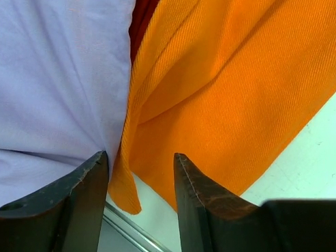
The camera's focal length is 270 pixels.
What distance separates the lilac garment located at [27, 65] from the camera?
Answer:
16 centimeters.
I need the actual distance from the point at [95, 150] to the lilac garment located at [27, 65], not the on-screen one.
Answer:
7 centimeters.
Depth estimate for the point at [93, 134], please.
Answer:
15 centimeters.
